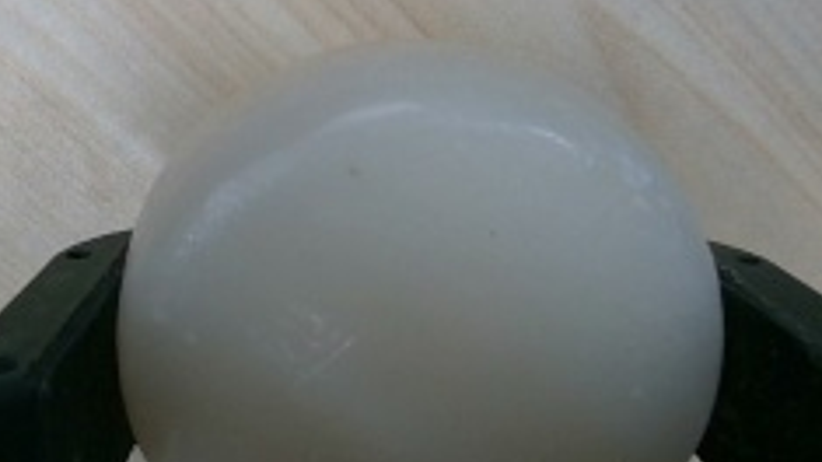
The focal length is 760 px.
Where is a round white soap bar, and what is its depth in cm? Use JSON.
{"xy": [421, 313], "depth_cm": 7.4}
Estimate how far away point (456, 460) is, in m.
0.078
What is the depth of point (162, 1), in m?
0.123
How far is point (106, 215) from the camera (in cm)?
13.4
